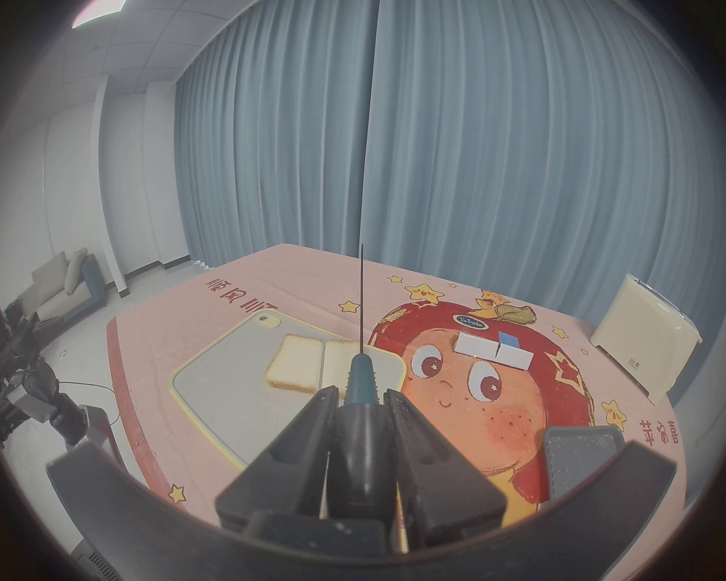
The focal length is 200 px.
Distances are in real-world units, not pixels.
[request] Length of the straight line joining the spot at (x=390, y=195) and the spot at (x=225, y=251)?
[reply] Approximately 1824 mm.
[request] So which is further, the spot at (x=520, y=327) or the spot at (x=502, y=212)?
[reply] The spot at (x=502, y=212).
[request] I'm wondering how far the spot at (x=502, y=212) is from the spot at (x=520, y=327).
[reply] Approximately 647 mm.
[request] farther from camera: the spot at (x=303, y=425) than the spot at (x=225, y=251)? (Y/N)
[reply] N.
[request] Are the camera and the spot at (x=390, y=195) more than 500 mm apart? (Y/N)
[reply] Y.
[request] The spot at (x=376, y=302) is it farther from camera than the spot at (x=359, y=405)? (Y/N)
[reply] Y.
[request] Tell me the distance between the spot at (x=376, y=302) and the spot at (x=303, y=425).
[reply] Approximately 313 mm.
